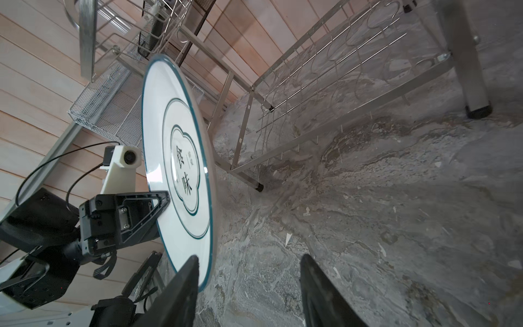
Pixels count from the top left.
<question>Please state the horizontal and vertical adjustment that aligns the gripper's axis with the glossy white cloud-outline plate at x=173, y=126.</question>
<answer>8 centimeters left; 3 centimeters up.</answer>
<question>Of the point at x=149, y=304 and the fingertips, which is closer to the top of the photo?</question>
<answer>The fingertips.</answer>
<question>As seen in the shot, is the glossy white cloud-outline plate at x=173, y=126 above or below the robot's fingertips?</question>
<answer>Above.</answer>
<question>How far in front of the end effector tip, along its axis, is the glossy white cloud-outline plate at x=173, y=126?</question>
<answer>13 centimeters.</answer>
